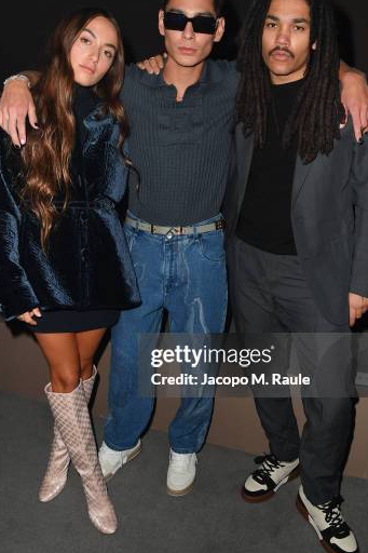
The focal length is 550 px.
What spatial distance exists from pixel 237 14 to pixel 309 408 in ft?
8.55

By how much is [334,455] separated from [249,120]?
1.07 meters

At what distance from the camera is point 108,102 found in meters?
1.65

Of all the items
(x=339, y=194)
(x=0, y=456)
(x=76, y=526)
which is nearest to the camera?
(x=339, y=194)

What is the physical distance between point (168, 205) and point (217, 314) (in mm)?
412

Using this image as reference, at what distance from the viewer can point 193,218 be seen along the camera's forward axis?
1758 millimetres

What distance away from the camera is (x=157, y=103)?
1.68 m

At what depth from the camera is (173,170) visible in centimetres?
171

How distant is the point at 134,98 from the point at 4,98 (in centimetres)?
40

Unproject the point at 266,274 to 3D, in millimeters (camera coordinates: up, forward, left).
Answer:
(5, 1722, -257)

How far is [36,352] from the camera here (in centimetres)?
253

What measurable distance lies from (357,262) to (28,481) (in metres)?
1.46

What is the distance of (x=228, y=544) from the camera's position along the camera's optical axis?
184 cm

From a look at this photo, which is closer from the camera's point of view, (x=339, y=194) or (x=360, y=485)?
(x=339, y=194)

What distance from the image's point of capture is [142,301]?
1831 millimetres

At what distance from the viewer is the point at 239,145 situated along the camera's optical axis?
1.70 meters

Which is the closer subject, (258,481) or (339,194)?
(339,194)

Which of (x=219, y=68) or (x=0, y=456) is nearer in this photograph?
(x=219, y=68)

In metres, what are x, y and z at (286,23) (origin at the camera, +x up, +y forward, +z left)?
(0.70, 1.50, -0.28)

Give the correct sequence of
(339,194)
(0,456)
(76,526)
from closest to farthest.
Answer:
(339,194)
(76,526)
(0,456)

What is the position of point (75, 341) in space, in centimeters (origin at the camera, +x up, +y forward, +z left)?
(-21, 176, 35)

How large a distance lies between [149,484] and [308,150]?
136 centimetres

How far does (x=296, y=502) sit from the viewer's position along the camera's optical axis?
6.53 feet
